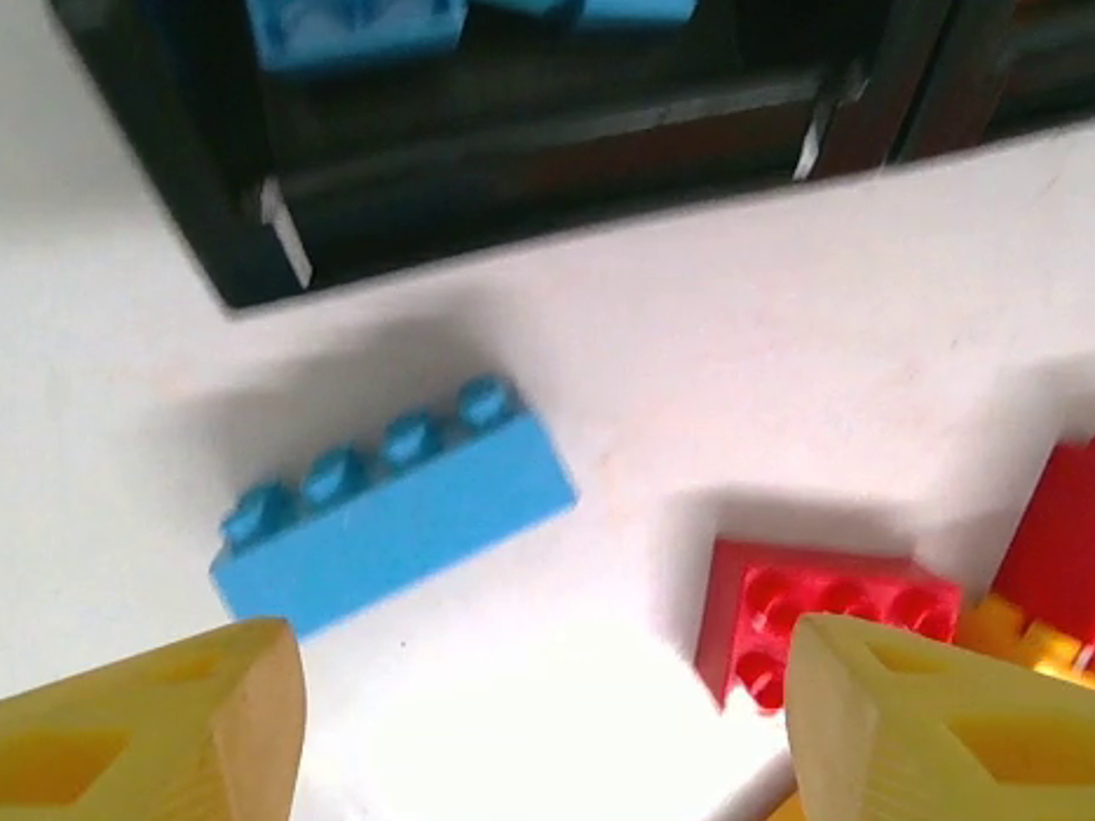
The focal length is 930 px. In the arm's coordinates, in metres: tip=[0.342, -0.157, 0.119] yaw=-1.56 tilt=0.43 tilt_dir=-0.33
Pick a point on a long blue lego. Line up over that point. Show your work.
Long blue lego: pixel (392, 507)
Going straight down, the gripper lands at: (484, 502)
Gap right in the picture: about -0.016 m
Gap up in the picture: about 0.000 m
Picture right, in the arm's axes = (cos(yaw), sin(yaw)) = (cos(-1.56), sin(-1.56)) = (0.011, -1.000)
Picture up, in the arm's axes = (-sin(yaw), cos(yaw)) = (1.000, 0.011)
Move = gap right * picture right + gap up * picture up = -0.016 * (0.011, -1.000) + 0.000 * (1.000, 0.011) = (0.000, 0.016) m
Target = tip + move = (0.342, -0.157) + (0.000, 0.016) = (0.342, -0.141) m
Length of the move = sqrt(0.000^2 + 0.016^2) = 0.016 m
Lined up before moving (within 0.02 m)? 0.016 < 0.02, so yes
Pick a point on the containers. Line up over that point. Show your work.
Containers: pixel (552, 160)
Going straight down, the gripper lands at: (484, 502)
Gap right in the picture: about 0.011 m
Gap up in the picture: about 0.058 m
Picture right, in the arm's axes = (cos(yaw), sin(yaw)) = (cos(-1.56), sin(-1.56)) = (0.011, -1.000)
Picture up, in the arm's axes = (-sin(yaw), cos(yaw)) = (1.000, 0.011)
Move = gap right * picture right + gap up * picture up = 0.011 * (0.011, -1.000) + 0.058 * (1.000, 0.011) = (0.058, -0.010) m
Target = tip + move = (0.342, -0.157) + (0.058, -0.010) = (0.400, -0.167) m
Length of the move = sqrt(0.058^2 + (-0.010)^2) = 0.059 m
Lined up before moving (within 0.02 m)? 0.059 >= 0.02, so no
